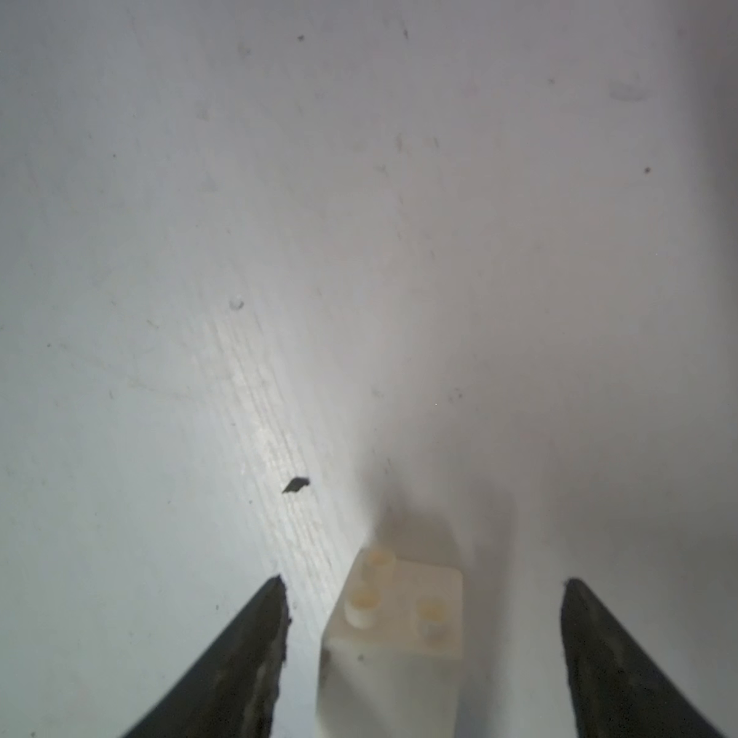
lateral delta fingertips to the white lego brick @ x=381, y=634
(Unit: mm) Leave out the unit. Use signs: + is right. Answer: -7
